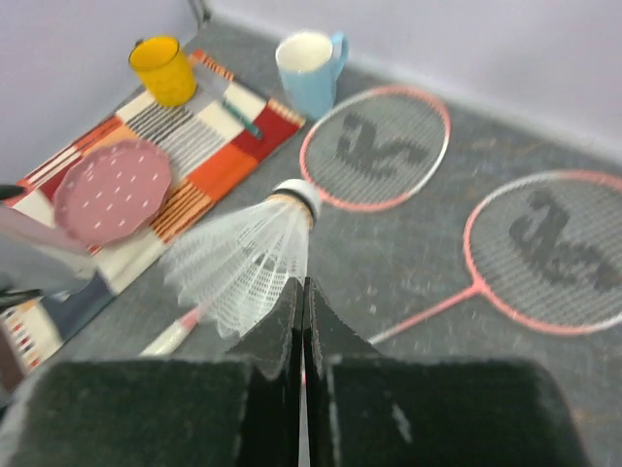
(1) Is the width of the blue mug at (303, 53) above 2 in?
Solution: yes
